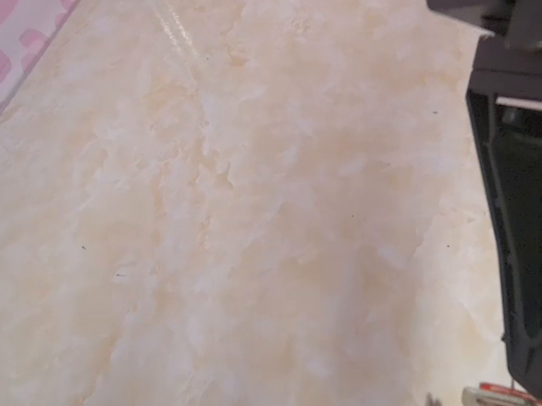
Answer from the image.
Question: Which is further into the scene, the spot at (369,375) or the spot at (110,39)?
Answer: the spot at (110,39)

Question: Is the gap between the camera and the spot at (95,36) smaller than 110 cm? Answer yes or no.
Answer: yes

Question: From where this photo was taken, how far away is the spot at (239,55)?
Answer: approx. 52.0 cm

